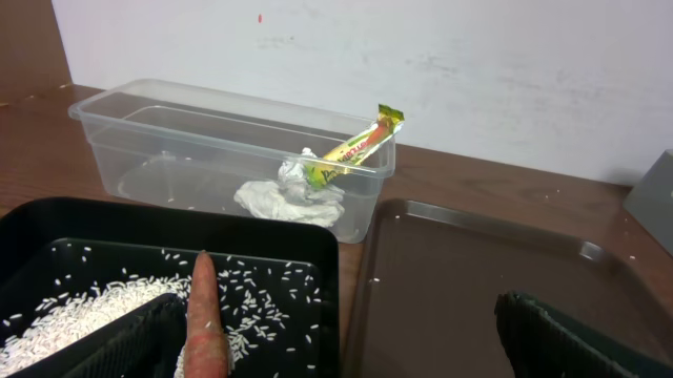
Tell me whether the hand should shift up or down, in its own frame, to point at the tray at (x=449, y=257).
Down.
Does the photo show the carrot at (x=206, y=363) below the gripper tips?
Yes.
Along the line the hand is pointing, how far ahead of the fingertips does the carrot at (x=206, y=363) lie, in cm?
7.0 cm.
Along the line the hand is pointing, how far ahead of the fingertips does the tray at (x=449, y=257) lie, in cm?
23.4 cm.
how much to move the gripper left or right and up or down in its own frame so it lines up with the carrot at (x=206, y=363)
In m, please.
Left: 0.082 m; down: 0.117 m.
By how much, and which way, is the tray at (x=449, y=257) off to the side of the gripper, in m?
Right: 0.122 m.
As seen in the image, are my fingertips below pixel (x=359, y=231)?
Yes.
